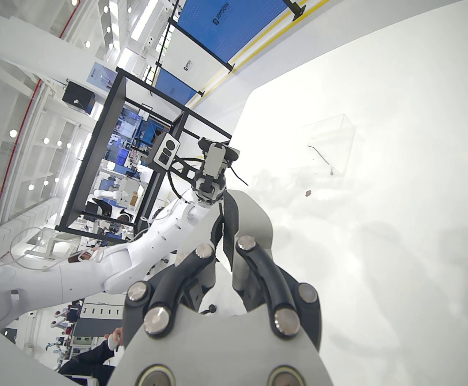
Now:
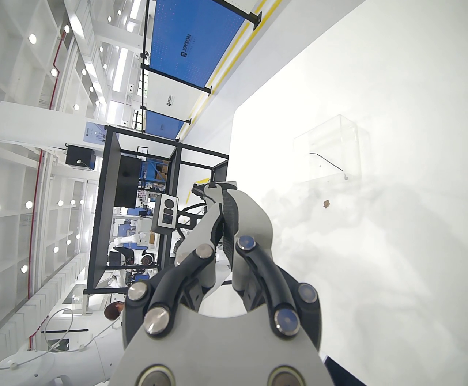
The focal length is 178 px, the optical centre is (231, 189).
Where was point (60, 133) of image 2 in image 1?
[64, 66]
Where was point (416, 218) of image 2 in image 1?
[379, 217]
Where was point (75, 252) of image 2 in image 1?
[50, 195]
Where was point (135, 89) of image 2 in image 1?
[154, 43]
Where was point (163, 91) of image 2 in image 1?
[184, 54]
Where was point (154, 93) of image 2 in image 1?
[174, 53]
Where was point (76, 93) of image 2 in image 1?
[91, 29]
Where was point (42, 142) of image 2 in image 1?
[44, 70]
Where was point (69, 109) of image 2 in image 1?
[79, 44]
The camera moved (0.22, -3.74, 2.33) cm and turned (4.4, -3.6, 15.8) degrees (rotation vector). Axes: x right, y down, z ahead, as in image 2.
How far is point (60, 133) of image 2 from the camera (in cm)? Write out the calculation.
In image 1: (64, 66)
Lens distortion: too large to triangulate
Depth by eye: about 227.4 cm
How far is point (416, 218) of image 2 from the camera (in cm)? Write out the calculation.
In image 1: (379, 217)
Lens distortion: too large to triangulate
Depth by eye: about 19.7 cm
